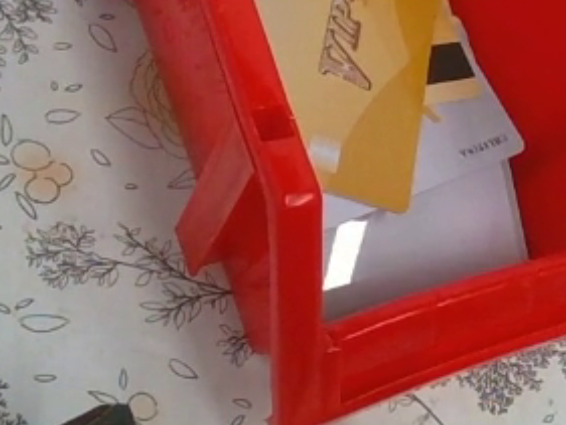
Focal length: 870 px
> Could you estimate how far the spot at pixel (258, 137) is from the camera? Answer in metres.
~0.170 m
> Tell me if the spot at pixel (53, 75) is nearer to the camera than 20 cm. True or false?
False
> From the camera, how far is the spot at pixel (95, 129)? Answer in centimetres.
~24.7 cm
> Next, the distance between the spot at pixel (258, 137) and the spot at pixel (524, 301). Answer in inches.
~3.5 in
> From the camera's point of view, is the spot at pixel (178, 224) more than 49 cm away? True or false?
False
